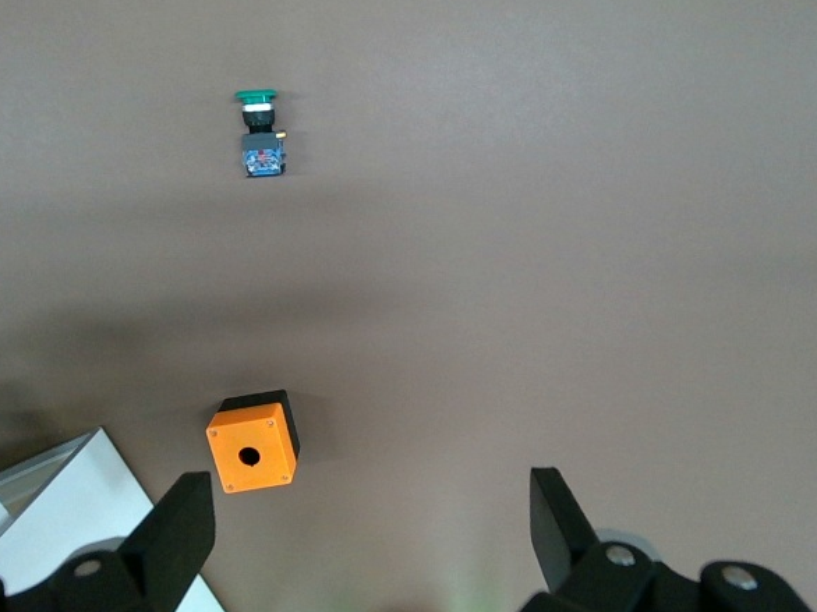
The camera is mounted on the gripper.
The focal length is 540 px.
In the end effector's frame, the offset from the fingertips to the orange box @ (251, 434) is 142mm left, 136mm down and 366mm forward.
